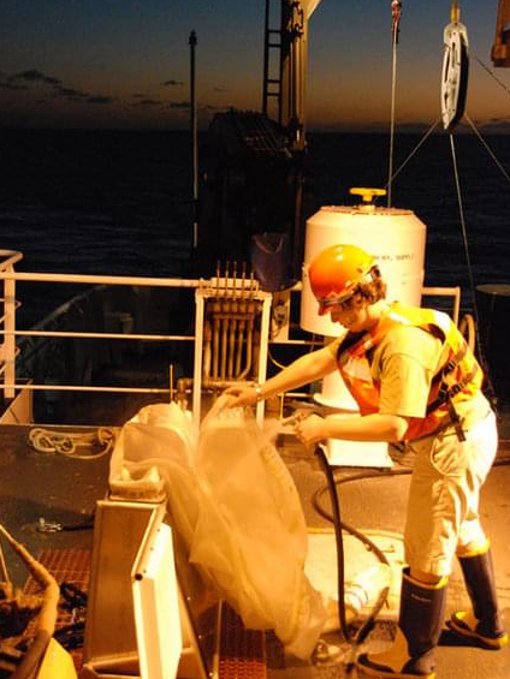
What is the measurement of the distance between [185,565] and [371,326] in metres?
1.28

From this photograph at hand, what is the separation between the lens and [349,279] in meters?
3.32

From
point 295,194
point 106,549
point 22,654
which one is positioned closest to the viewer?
point 22,654

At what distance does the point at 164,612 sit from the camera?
9.27ft

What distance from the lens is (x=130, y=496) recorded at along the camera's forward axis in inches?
128

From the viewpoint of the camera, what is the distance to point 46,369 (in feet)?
35.5

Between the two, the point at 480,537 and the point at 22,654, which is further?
the point at 480,537

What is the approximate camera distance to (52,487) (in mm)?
5464

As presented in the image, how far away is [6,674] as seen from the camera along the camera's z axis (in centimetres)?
241

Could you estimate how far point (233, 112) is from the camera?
65.0 feet

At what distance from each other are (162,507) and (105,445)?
10.1ft

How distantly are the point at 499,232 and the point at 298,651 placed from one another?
194 feet

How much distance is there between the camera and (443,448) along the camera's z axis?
11.5 feet

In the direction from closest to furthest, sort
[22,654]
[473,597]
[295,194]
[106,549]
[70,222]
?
[22,654] < [106,549] < [473,597] < [295,194] < [70,222]

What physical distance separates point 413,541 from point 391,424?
686 millimetres

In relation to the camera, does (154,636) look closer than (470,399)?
Yes

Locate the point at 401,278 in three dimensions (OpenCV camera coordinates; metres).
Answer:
(1.00, -0.42, 5.57)

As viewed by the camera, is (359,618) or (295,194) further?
(295,194)

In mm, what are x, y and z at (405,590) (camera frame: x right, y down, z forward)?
(661, 1100, 3600)

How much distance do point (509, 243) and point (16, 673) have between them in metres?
56.2

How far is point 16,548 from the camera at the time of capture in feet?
8.23

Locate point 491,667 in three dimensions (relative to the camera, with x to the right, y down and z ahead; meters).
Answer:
(1.08, 1.50, 3.76)

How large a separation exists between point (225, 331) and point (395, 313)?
2.84 meters
